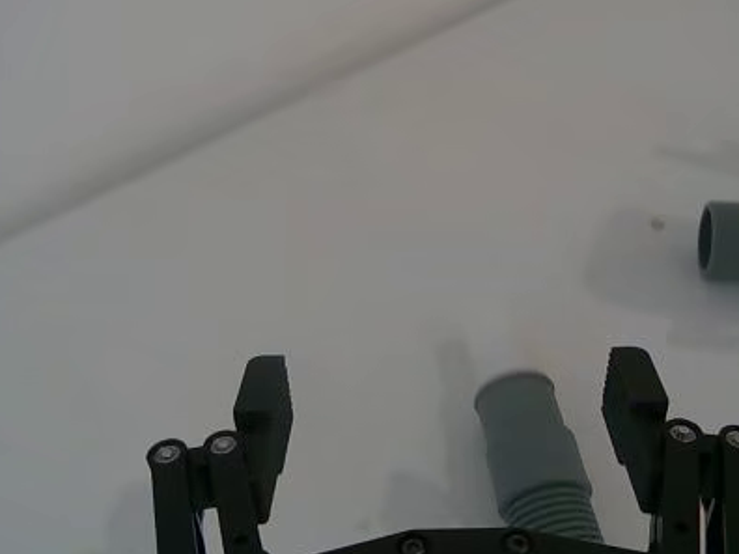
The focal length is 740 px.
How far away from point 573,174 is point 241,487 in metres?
0.229

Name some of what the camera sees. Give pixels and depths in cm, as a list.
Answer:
- plain grey open socket (711, 235): 26.9 cm

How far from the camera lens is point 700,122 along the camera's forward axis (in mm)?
340

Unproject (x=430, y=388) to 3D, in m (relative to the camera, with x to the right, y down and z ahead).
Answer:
(0.021, 0.039, 0.256)

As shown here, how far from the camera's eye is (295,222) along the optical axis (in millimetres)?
321

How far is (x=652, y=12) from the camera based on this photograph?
1.339 feet

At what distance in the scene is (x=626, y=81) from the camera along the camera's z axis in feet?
1.195

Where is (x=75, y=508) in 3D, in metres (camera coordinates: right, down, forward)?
(-0.097, 0.077, 0.248)

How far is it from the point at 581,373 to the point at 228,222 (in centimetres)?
16.6

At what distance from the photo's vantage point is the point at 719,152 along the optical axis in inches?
12.80

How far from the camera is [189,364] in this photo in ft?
0.915

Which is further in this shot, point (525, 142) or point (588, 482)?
point (525, 142)

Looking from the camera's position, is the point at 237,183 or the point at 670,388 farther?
the point at 237,183

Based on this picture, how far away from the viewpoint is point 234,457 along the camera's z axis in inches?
5.78

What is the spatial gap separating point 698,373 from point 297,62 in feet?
0.835

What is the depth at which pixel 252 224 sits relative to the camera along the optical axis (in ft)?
1.064

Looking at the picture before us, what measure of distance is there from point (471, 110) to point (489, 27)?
0.078m
